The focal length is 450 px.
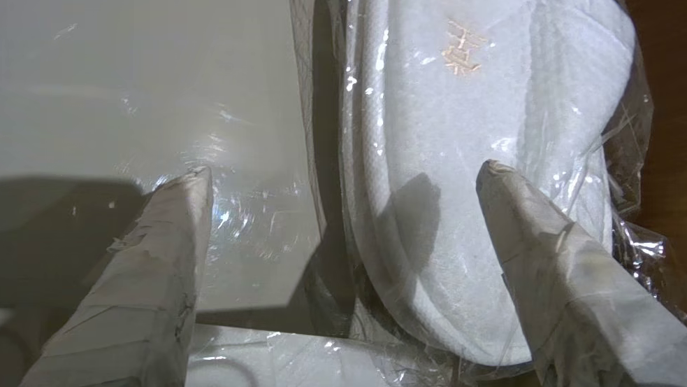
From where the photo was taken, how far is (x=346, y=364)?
35.5 centimetres

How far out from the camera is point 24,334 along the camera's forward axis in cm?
28.8

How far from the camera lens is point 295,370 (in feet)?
1.110

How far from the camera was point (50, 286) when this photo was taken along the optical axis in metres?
0.280

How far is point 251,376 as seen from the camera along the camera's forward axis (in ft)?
1.067

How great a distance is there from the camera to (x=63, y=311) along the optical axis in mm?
286

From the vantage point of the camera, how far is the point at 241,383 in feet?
1.061

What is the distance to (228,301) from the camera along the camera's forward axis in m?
0.313

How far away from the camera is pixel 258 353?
0.325m
